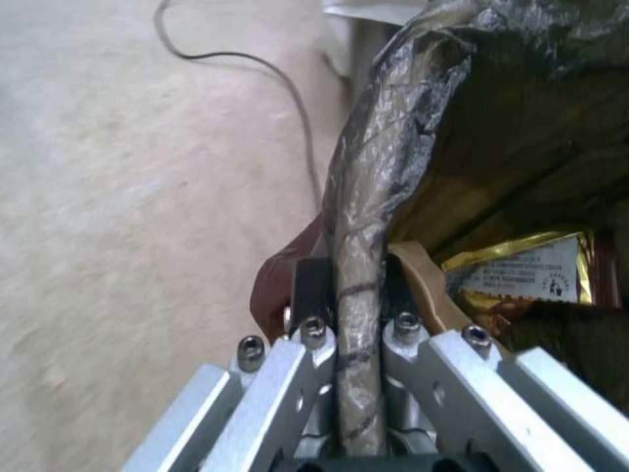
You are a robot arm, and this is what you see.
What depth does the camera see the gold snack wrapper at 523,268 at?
18.6 cm.
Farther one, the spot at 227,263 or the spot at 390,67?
The spot at 227,263.
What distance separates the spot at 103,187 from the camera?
53.5 cm.
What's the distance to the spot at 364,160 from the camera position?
10.9 cm.
